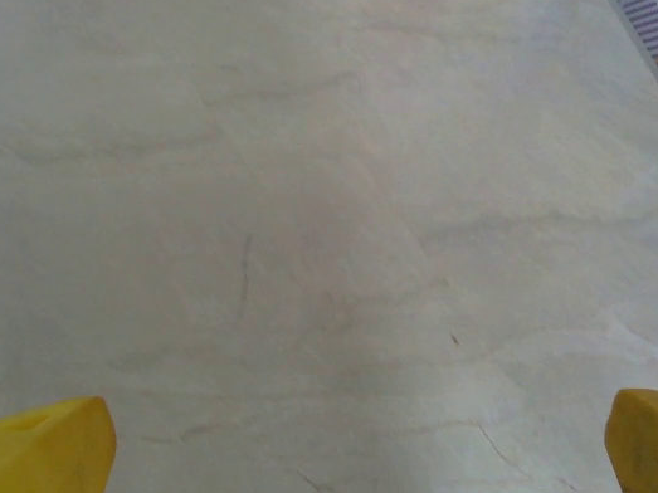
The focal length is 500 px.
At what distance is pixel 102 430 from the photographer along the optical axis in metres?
0.094

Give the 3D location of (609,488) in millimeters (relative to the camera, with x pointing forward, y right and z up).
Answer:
(189, 110, -95)

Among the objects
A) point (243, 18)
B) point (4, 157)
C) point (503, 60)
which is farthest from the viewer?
point (503, 60)

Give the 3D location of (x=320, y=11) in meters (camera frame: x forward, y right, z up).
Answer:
(0.337, -0.006, 0.162)

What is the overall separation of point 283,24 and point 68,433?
0.974 feet

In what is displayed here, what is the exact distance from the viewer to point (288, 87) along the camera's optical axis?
288mm

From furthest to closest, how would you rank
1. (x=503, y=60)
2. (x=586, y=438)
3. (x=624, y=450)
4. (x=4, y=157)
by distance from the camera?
(x=503, y=60) → (x=4, y=157) → (x=586, y=438) → (x=624, y=450)

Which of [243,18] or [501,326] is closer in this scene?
[501,326]

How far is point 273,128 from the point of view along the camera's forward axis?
26.7cm

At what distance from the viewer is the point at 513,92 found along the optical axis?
1.058 ft

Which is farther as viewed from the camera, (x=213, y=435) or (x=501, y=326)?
(x=501, y=326)

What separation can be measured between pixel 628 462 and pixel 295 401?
124mm

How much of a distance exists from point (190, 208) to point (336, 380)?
10.3 centimetres

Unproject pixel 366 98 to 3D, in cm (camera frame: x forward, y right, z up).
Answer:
(29.4, 2.3, 8.9)

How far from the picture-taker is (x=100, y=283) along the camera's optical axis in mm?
204

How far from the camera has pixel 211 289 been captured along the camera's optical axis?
0.688 ft

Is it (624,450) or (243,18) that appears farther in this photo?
(243,18)

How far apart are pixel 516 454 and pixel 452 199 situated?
12.7 cm

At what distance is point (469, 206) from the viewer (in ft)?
0.849

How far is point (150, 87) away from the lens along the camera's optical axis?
0.884 ft

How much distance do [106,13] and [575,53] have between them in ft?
1.080

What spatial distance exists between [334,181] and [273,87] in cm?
7.6

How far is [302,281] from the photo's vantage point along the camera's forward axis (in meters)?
0.219
